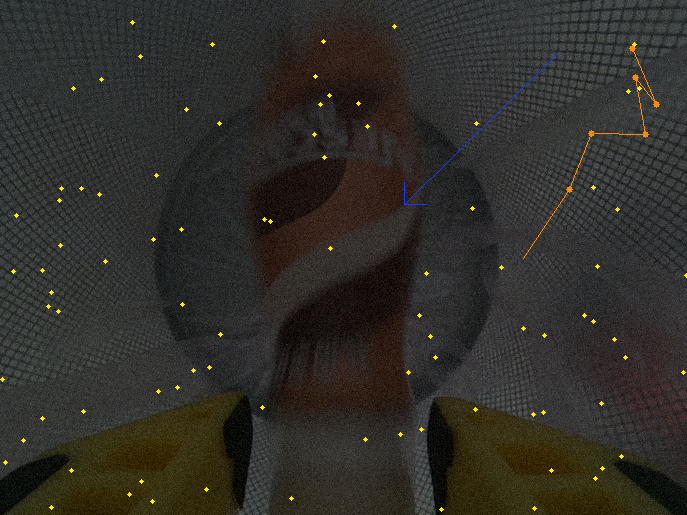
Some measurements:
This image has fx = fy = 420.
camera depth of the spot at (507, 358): 10.9 in
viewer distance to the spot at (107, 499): 2.3 in
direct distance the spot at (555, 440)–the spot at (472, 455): 0.6 in
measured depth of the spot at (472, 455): 2.6 in
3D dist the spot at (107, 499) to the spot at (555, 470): 2.7 in
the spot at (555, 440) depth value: 2.8 in
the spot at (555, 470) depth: 2.7 in
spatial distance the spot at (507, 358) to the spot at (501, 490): 9.5 in
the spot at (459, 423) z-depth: 3.0 in
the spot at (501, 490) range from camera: 2.2 in
